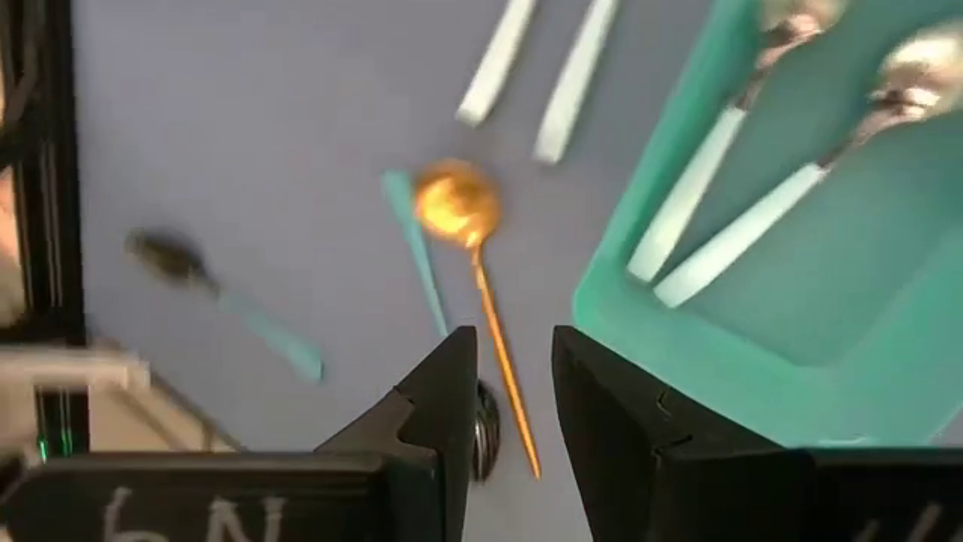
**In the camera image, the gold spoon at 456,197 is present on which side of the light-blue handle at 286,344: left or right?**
right

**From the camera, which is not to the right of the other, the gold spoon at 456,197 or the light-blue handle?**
the light-blue handle

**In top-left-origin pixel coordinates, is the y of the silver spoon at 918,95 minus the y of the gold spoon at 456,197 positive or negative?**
negative

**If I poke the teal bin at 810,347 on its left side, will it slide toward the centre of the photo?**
no

